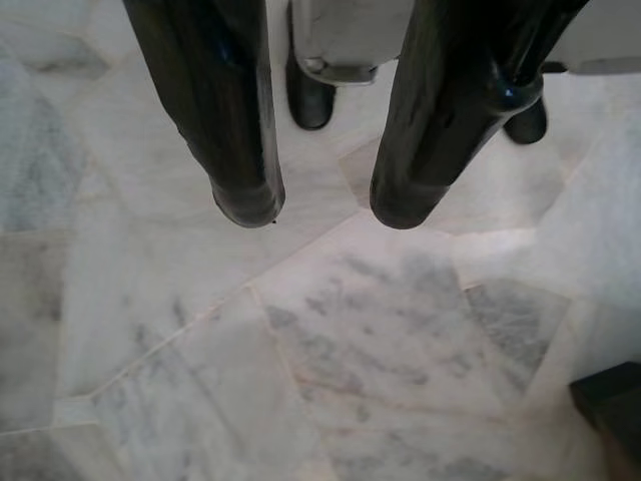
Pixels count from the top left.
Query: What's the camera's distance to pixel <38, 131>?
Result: 580 millimeters
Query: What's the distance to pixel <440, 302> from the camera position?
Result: 646 millimeters
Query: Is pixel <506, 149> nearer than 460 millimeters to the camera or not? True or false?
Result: false
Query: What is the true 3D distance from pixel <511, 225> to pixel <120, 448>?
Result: 741 millimeters
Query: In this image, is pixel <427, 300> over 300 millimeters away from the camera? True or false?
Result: true
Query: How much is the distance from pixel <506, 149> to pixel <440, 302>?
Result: 264 millimeters
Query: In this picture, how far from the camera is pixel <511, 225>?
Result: 637 millimeters
